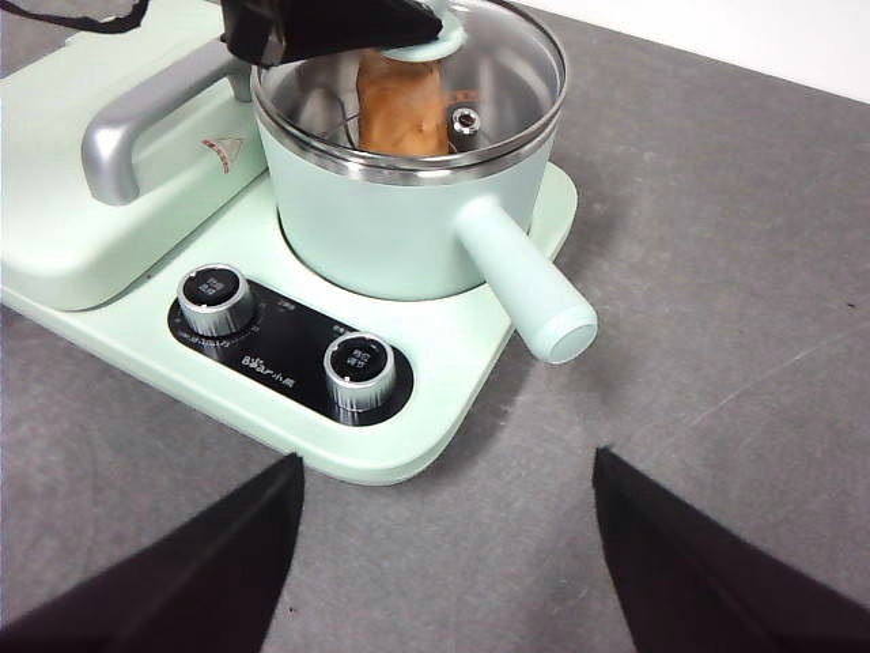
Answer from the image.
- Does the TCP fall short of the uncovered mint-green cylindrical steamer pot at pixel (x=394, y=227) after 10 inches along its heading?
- no
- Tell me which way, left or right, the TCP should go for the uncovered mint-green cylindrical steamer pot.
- left
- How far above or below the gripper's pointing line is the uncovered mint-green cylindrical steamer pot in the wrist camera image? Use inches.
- 0.4 inches up
